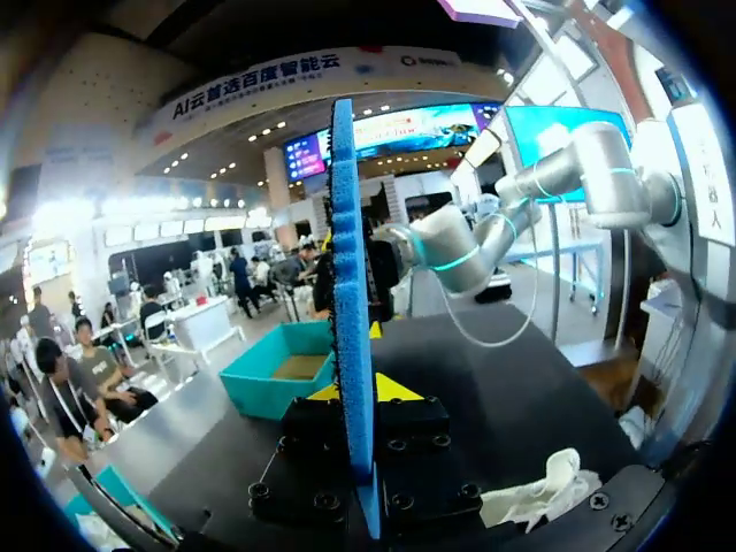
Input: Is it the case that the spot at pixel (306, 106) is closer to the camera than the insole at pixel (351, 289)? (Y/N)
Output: N
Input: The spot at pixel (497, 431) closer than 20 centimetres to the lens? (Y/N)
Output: N
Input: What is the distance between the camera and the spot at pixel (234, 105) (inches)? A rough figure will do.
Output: 178 inches
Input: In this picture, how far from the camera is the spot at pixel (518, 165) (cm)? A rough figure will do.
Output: 117 centimetres
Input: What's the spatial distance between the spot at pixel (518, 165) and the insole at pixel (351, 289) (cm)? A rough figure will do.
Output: 164 centimetres
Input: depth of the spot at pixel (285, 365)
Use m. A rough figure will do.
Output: 0.82 metres
